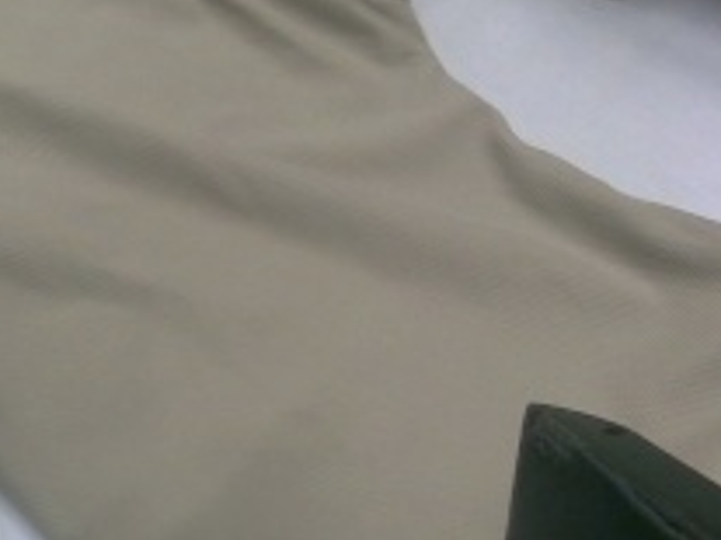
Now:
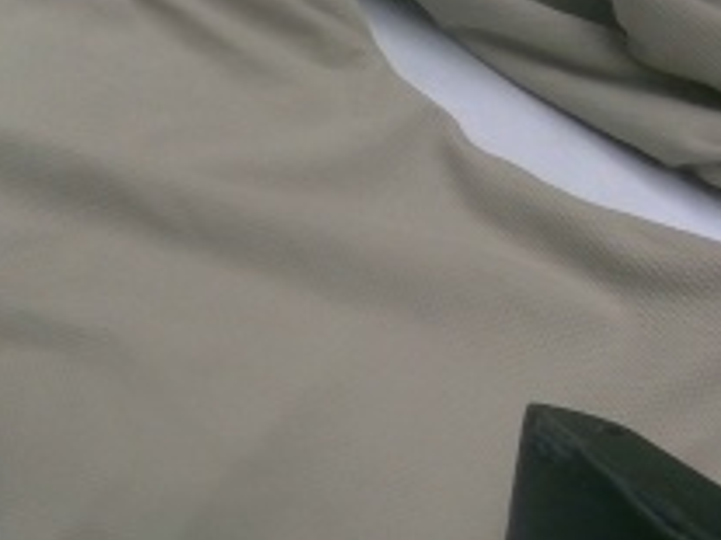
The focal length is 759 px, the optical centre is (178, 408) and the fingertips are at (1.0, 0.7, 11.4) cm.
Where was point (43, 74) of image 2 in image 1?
[120, 63]
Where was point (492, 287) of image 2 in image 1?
[533, 269]
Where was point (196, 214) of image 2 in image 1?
[258, 192]
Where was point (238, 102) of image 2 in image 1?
[298, 94]
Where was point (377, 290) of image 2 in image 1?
[424, 268]
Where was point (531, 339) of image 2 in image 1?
[568, 318]
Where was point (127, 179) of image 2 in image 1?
[195, 159]
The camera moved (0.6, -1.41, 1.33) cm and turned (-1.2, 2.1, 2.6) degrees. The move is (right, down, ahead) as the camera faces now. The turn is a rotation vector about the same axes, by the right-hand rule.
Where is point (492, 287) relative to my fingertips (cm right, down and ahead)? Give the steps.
Same point in image 1: (533, 269)
Lens distortion: small
With the camera's turn undone = (533, 269) rotated by (1.2, -2.1, -2.6) degrees = (494, 240)
Parallax in y = 240 − 287 = -47 px
Pixels from centre = 240 − 408 = -168 px
Depth = (focal length × move down − pixels from centre × move ahead) ÷ parallax = (759 × (-1.41) − (-168) × 1.33) ÷ (-47) = (-1070.19 − (-223.44)) ÷ (-47) = -846.75 ÷ (-47) = 18.0 cm
Right of the camera = (x − centre x) × depth ÷ focal length = (492 − 178) × 18.0 ÷ 759 = 7.4 cm
Down from the camera = (y − centre y) × depth ÷ focal length = (287 − 408) × 18.0 ÷ 759 = -2.9 cm
Offset = (right, down, depth) − fingertips = (7.4, -2.9, 18.0) − (1.0, 0.7, 11.4) = (6.4, -3.6, 6.6) cm
Would the fingertips close on that exact spot? no
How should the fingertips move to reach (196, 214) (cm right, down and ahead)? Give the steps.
Same point in image 1: (258, 192)
Lens distortion: small
With the camera's turn undone = (258, 192) rotated by (1.2, -2.1, -2.6) degrees = (220, 173)
Parallax in y = 173 − 214 = -41 px
Pixels from centre = 173 − 408 = -235 px
Depth = (focal length × move down − pixels from centre × move ahead) ÷ parallax = (759 × (-1.41) − (-235) × 1.33) ÷ (-41) = (-1070.19 − (-312.55)) ÷ (-41) = -757.64 ÷ (-41) = 18.5 cm
Right of the camera = (x − centre x) × depth ÷ focal length = (196 − 178) × 18.5 ÷ 759 = 0.4 cm
Down from the camera = (y − centre y) × depth ÷ focal length = (214 − 408) × 18.5 ÷ 759 = -4.7 cm
Offset = (right, down, depth) − fingertips = (0.4, -4.7, 18.5) − (1.0, 0.7, 11.4) = (-0.6, -5.4, 7.1) cm
Would the fingertips close on that exact spot? no
